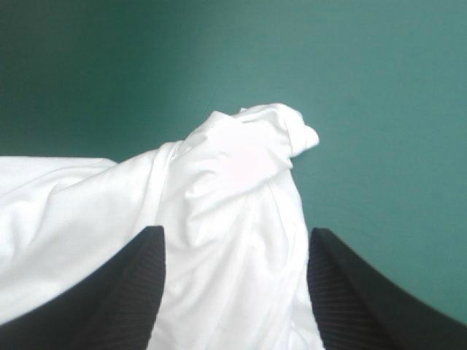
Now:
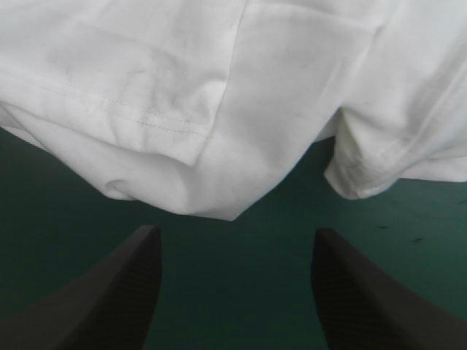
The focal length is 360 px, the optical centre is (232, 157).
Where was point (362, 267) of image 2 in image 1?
on the gripper
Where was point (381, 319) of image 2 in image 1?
on the gripper
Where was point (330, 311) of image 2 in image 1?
on the gripper
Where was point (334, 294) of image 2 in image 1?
on the gripper
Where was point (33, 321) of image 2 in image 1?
on the gripper
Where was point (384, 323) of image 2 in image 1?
on the gripper
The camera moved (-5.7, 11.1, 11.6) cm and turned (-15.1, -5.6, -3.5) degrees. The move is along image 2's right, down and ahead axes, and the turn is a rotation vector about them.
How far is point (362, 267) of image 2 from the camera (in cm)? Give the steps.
Match in image 1: it moves with the camera, so can't triangulate
Depth by eye ≈ 9.2 cm
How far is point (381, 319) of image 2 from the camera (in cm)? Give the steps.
Match in image 1: it moves with the camera, so can't triangulate
Depth by eye ≈ 7.2 cm
